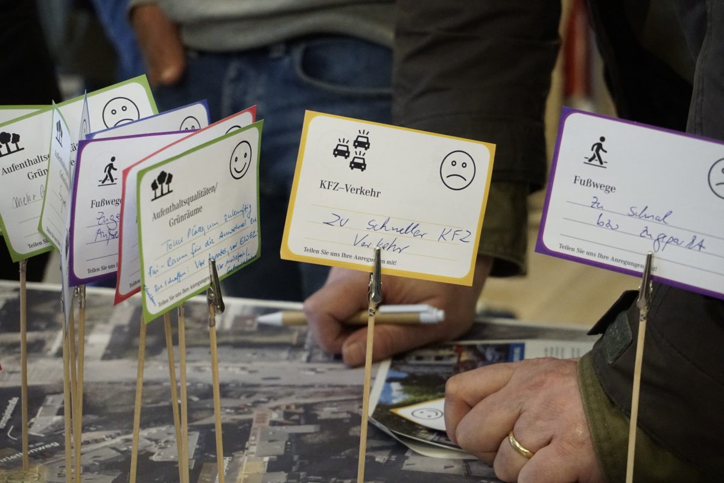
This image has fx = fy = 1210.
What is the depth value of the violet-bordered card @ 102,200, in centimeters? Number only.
83.3
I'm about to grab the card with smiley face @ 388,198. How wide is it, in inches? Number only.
5.4
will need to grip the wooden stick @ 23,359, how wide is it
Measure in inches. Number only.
0.2
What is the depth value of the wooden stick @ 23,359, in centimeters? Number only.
95.3
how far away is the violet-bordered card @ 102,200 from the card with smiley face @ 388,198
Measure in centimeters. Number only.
19.9
